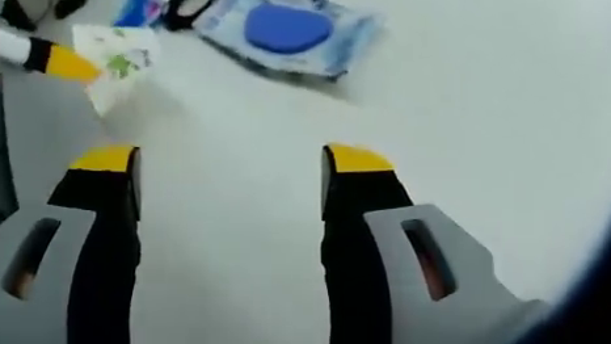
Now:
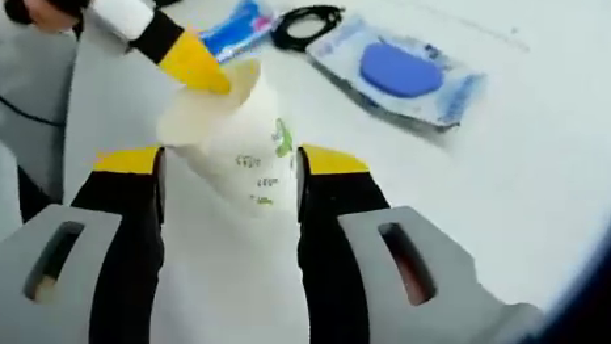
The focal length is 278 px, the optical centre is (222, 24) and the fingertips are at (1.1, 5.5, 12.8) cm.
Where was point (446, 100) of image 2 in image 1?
[335, 48]
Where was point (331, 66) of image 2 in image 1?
[217, 37]
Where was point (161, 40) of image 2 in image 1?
[42, 57]
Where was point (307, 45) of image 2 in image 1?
[193, 21]
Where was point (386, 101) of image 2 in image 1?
[272, 61]
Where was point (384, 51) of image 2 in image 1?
[269, 12]
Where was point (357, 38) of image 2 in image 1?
[240, 5]
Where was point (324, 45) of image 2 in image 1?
[209, 18]
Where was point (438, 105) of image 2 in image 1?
[326, 55]
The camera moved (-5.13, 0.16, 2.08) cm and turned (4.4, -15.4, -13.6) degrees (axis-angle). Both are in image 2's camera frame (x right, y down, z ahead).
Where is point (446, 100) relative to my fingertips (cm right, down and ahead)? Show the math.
Same point in image 1: (335, 48)
Lens distortion: too large to triangulate
Depth by eye: about 19.7 cm
Right of the camera: about 21.8 cm
Down from the camera: about 7.4 cm
Offset = (right, down, depth) - fingertips = (21.8, 7.4, 19.7) - (1.1, 5.5, 12.8) = (20.7, 1.9, 6.9) cm
If I closed now, would that point be between the fingertips? no
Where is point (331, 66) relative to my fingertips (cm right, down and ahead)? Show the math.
Same point in image 1: (217, 37)
Lens distortion: too large to triangulate
Depth by eye: about 30.4 cm
Right of the camera: about 12.7 cm
Down from the camera: about 4.9 cm
Offset = (right, down, depth) - fingertips = (12.7, 4.9, 30.4) - (1.1, 5.5, 12.8) = (11.6, -0.6, 17.6) cm
If I closed now, would that point be between the fingertips? no
